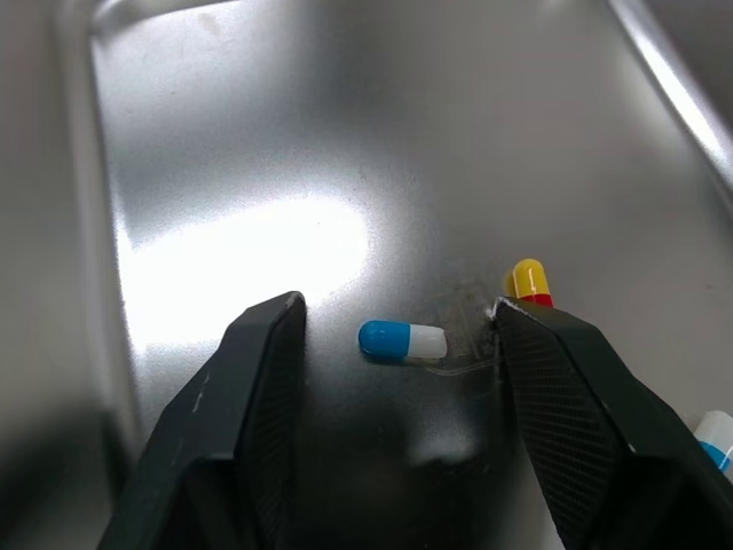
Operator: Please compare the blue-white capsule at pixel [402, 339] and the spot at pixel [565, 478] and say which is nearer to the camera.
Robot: spot at pixel [565, 478]
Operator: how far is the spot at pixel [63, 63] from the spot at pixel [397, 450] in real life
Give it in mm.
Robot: 123
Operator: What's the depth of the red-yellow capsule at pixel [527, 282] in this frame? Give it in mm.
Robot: 103
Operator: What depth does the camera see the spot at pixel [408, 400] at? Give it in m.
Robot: 0.096
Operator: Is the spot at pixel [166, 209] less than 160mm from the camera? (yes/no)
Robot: yes
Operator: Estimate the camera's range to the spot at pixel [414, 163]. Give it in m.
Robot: 0.114
